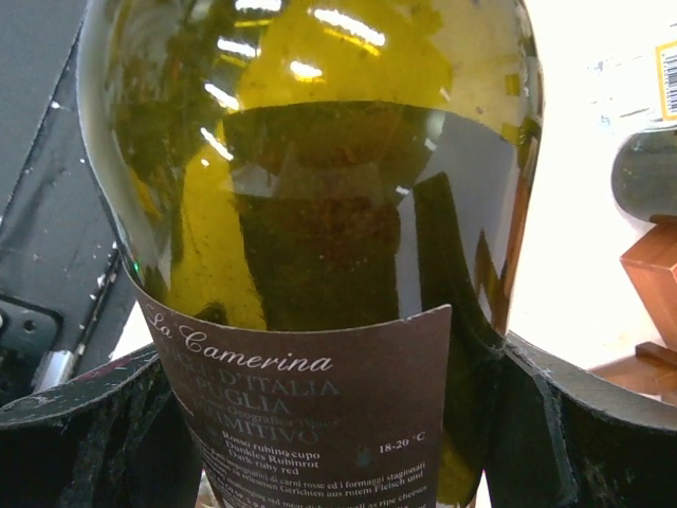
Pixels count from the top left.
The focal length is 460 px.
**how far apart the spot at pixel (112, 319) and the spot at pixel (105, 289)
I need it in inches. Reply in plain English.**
Roughly 0.8 inches in a straight line.

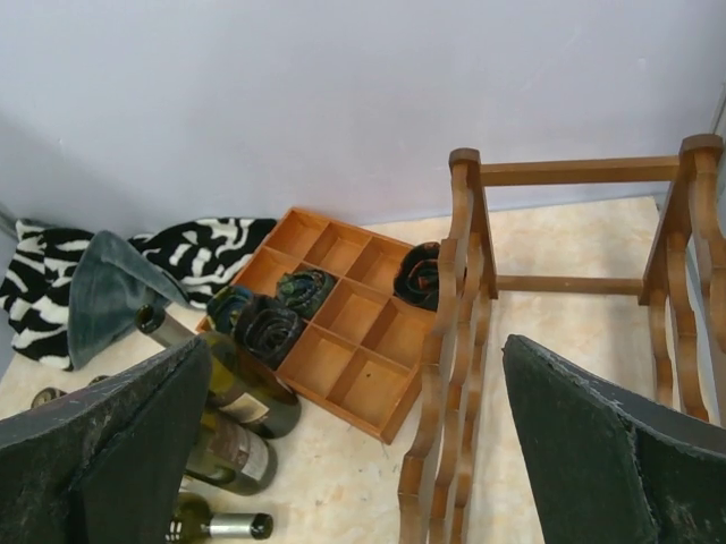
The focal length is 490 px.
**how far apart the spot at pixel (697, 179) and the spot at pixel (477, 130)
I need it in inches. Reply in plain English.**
Roughly 12.6 inches in a straight line.

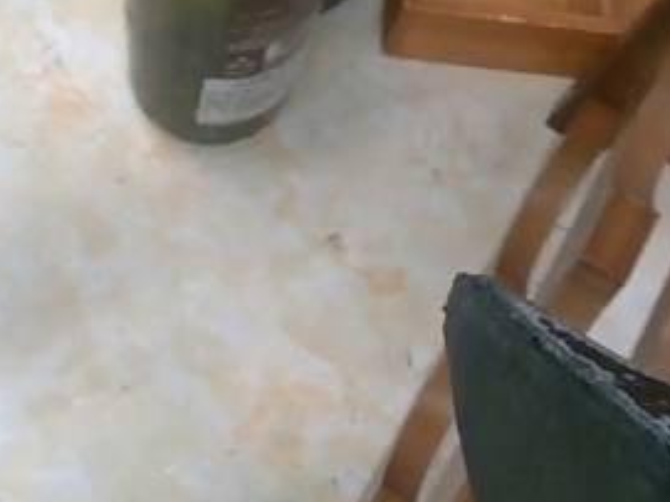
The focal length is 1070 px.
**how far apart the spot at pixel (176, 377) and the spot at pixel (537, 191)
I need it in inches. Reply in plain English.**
Roughly 6.8 inches in a straight line.

